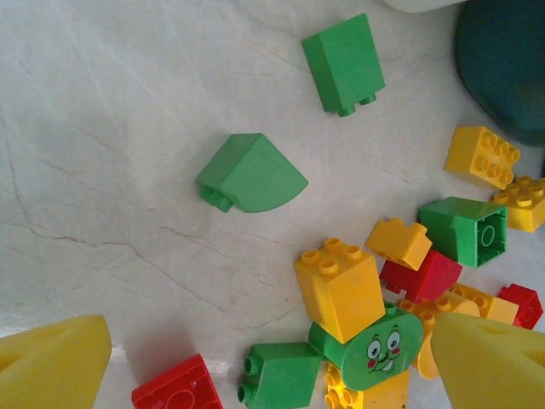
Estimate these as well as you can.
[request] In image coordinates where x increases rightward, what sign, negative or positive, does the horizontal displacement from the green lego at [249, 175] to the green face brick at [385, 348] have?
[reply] positive
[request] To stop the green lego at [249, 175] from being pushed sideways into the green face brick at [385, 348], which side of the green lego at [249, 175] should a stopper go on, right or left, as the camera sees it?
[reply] right
